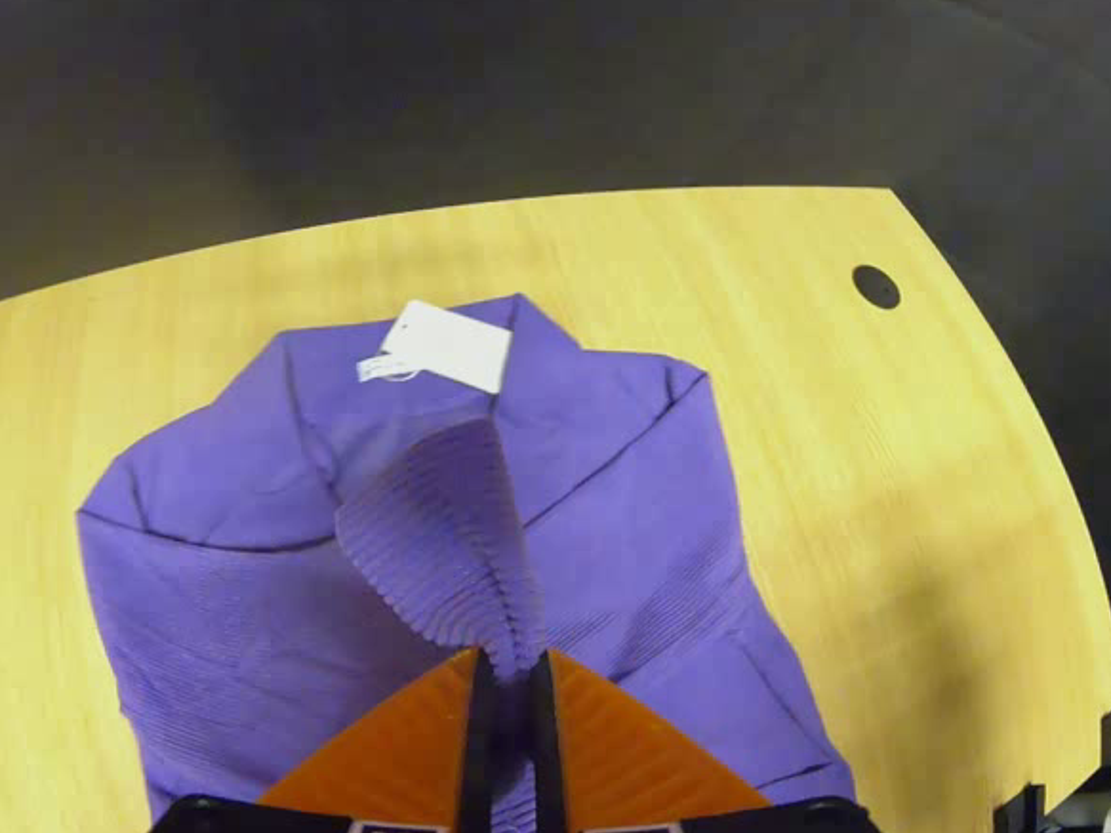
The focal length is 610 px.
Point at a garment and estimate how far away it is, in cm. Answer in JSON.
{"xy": [286, 570], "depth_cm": 30.4}
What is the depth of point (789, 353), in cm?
41.4
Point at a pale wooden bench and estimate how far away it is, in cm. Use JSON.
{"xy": [936, 511], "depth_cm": 36.4}
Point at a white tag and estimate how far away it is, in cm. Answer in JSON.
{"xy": [444, 344], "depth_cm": 38.7}
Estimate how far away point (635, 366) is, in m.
0.38
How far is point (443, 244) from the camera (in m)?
0.43
